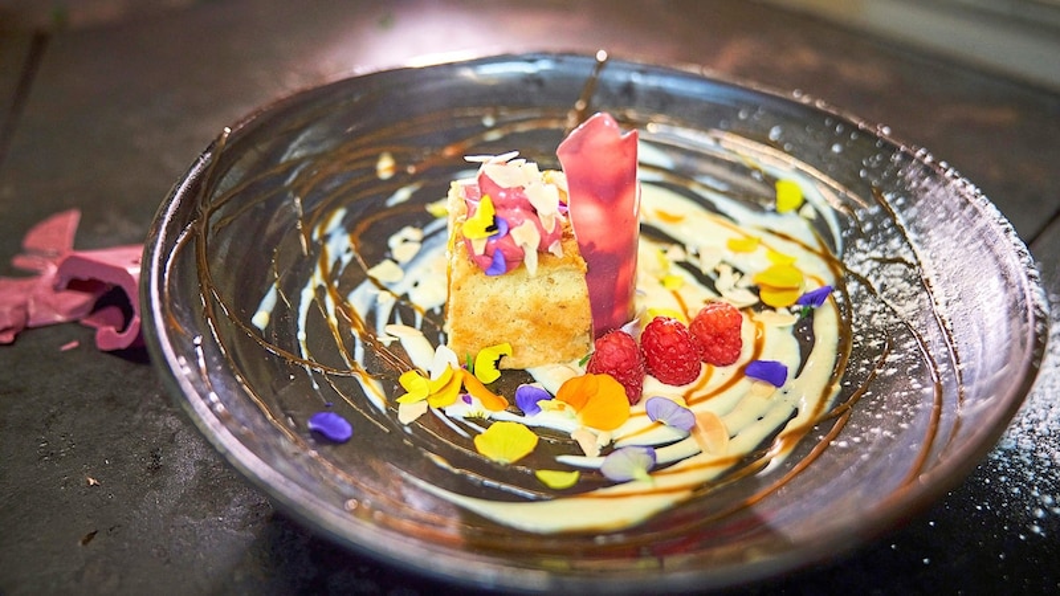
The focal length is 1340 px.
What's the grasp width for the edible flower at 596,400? Roughly 18 mm.
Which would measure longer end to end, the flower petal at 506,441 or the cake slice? Looks like the cake slice.
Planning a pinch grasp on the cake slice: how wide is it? It's about 45 mm across.
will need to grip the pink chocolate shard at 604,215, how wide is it I'd say 23 mm.
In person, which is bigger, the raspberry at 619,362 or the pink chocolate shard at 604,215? The pink chocolate shard is bigger in reality.
